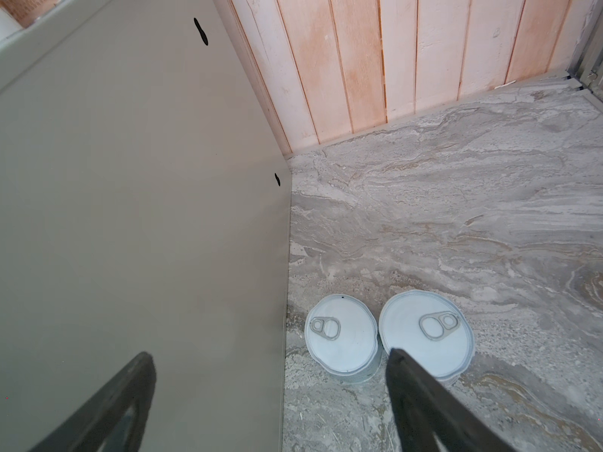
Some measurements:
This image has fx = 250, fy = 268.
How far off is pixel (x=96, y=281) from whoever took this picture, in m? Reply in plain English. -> From the viewpoint of this photo, pixel (x=96, y=281) is 0.114 meters away.
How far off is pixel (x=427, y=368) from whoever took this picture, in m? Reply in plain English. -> From the viewpoint of this photo, pixel (x=427, y=368) is 0.240 meters away.
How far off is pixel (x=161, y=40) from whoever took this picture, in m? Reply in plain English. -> From the viewpoint of this photo, pixel (x=161, y=40) is 0.187 meters away.
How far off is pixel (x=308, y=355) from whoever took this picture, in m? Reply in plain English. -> From the viewpoint of this photo, pixel (x=308, y=355) is 0.328 meters away.
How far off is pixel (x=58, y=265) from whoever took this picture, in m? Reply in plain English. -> From the viewpoint of this photo, pixel (x=58, y=265) is 0.098 meters away.
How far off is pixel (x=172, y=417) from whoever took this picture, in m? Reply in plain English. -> From the viewpoint of this photo, pixel (x=172, y=417) is 0.147 meters away.
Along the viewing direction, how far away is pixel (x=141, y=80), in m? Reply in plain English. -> From the lens, pixel (x=141, y=80) is about 0.161 meters away.
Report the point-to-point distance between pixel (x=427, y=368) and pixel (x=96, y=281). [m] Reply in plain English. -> Pixel (x=427, y=368) and pixel (x=96, y=281) sit about 0.261 meters from each other.
